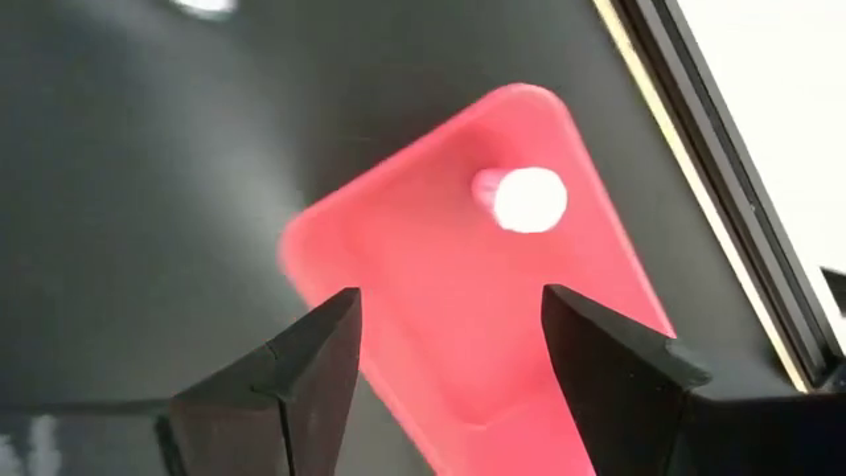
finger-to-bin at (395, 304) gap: 140 mm.
